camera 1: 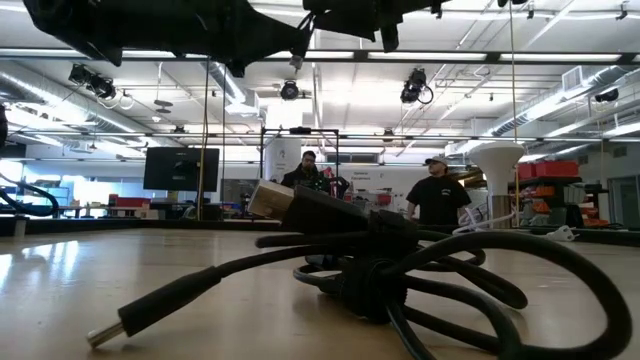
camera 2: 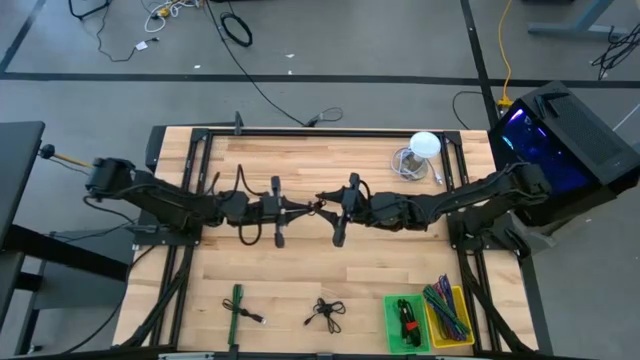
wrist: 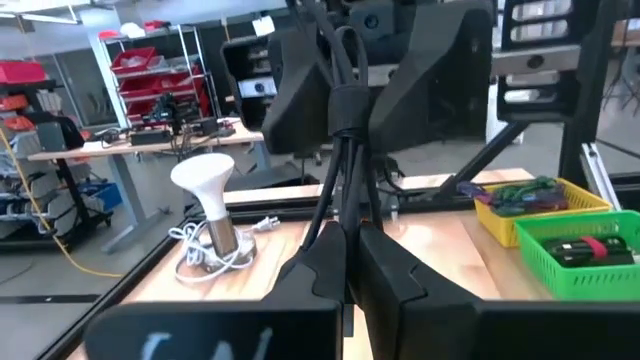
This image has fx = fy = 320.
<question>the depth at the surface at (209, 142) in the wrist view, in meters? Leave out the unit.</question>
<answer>1.87</answer>
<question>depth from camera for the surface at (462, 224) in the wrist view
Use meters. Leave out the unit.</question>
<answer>0.55</answer>
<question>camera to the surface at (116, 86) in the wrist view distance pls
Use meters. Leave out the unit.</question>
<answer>4.51</answer>
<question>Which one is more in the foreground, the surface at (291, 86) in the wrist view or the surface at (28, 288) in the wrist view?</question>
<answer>surface at (291, 86) in the wrist view</answer>
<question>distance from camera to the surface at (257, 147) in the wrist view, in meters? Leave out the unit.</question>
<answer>2.11</answer>
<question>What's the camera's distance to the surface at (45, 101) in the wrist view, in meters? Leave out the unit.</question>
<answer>2.34</answer>
